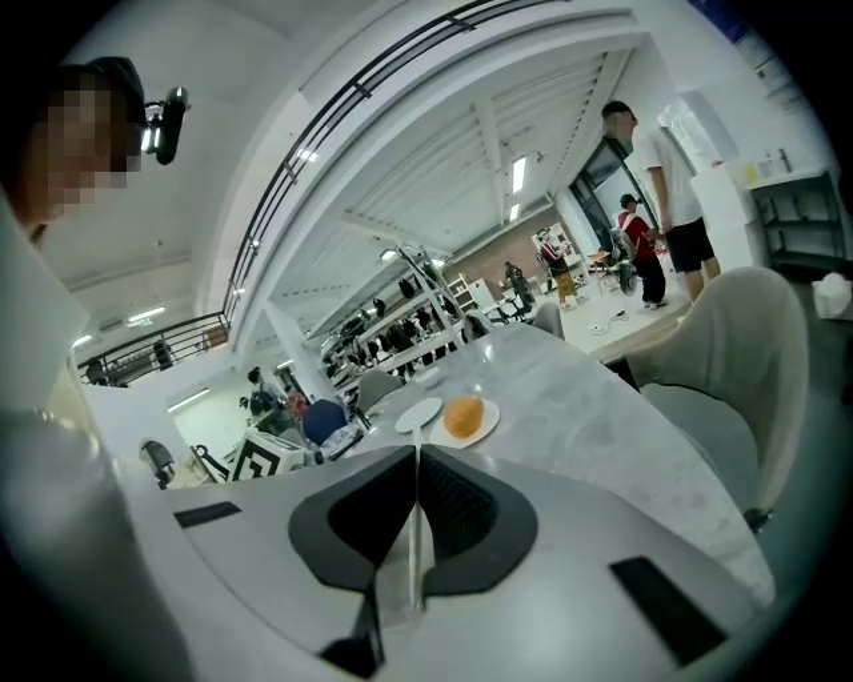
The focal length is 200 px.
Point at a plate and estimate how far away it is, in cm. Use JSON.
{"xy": [428, 408], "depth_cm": 59.1}
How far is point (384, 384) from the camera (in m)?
1.88
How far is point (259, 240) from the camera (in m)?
2.41
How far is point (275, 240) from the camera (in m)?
1.86
